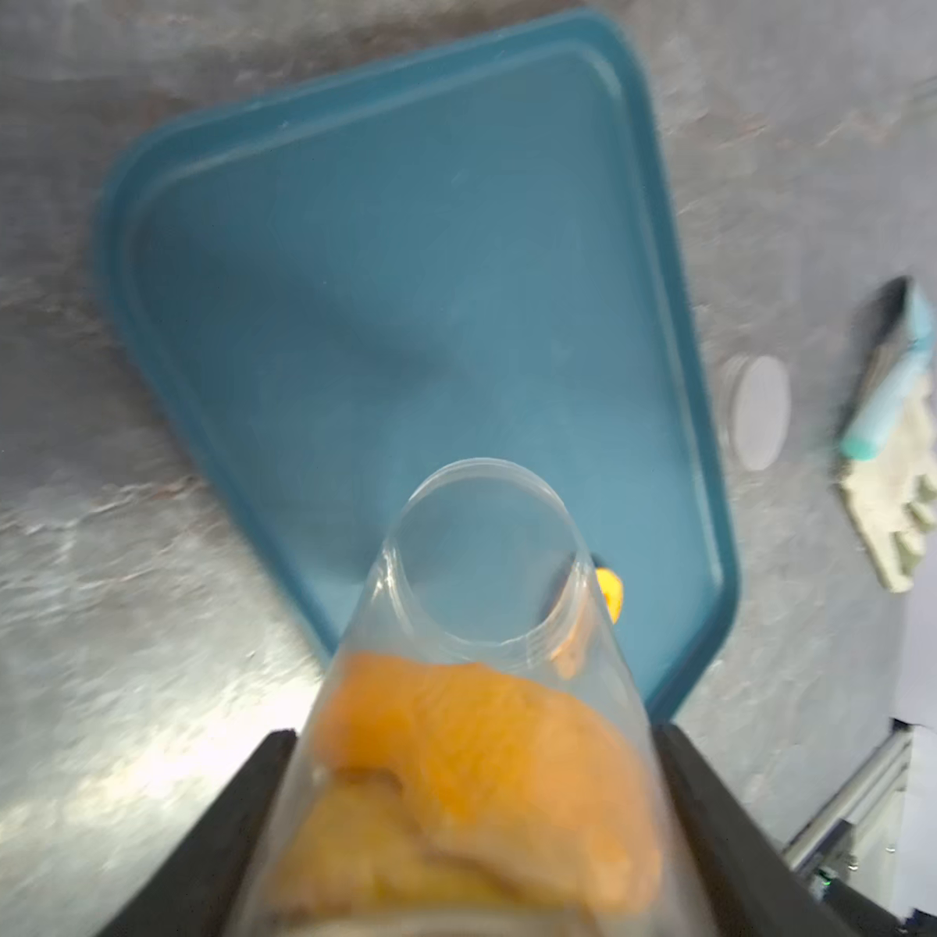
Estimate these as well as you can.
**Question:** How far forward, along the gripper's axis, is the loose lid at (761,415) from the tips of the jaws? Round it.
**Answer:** Roughly 0.23 m

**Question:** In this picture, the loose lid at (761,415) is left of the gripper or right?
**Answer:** Right

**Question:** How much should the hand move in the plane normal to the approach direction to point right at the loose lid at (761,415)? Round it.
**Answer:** Right: 0.18 m; down: 0.03 m

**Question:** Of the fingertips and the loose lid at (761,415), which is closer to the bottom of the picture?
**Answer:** The fingertips

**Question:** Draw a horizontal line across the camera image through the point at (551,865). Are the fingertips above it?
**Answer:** Yes

